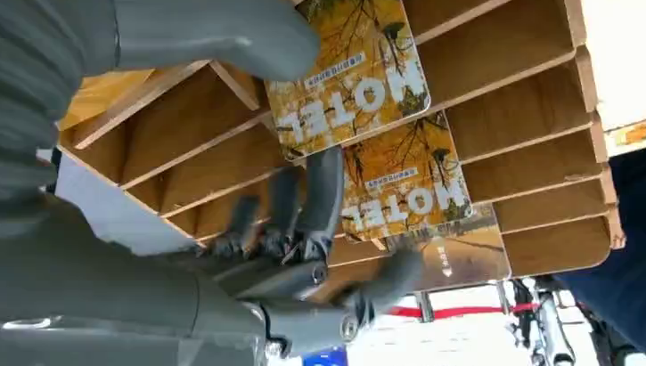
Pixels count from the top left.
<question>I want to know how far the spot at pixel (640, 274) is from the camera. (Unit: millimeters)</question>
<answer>507 mm</answer>
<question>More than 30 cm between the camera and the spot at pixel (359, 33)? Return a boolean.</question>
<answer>false</answer>
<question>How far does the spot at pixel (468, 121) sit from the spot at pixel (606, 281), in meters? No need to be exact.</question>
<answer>0.53 m</answer>
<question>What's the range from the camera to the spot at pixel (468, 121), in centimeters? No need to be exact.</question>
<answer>14 cm</answer>
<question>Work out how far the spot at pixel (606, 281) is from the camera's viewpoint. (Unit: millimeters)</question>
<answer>524 mm</answer>
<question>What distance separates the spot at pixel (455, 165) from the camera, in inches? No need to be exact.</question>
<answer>5 in</answer>
